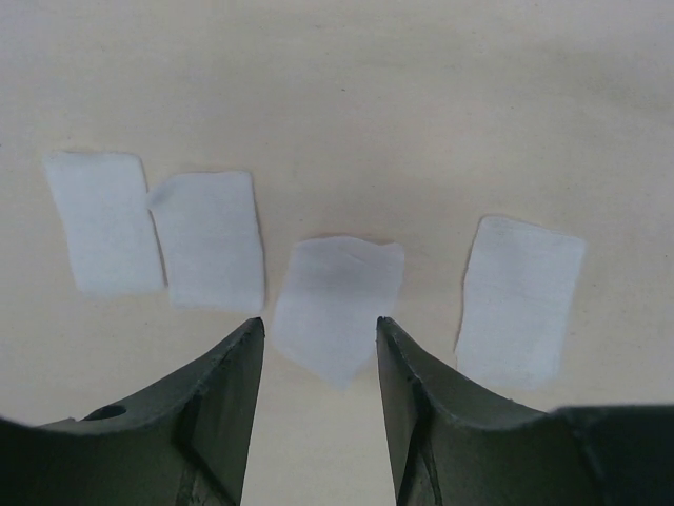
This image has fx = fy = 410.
[request] Before I do anything, I need to know how wide the white gauze square near 522,266 is. Measure in mm. A rough figure will do.
[reply] ~46 mm.
[request] What's the camera's distance to the white gauze square near 522,266? Measure in mm. A rough figure will do.
[reply] ~175 mm.
